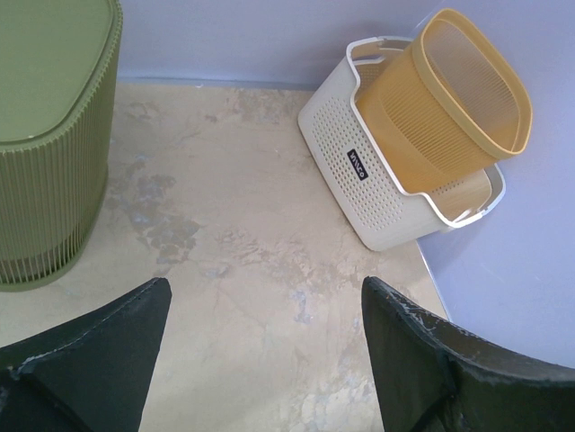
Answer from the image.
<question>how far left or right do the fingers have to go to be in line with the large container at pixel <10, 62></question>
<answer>About 18.1 centimeters left.</answer>
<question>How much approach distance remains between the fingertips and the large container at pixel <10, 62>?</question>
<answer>17.2 centimeters more.</answer>
